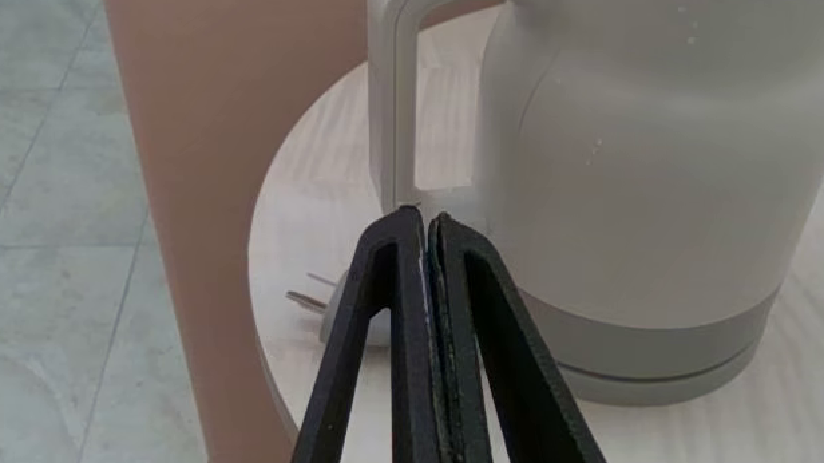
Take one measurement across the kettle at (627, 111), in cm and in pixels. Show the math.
Physical size ≈ 18.4 cm
Edge pixels: (368, 25), (821, 176)
Apparent size = √((821 − 368)² + (176 − 25)²) = 478 px
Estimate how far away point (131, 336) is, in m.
1.50
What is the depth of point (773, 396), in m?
0.39
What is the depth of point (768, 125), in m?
0.32
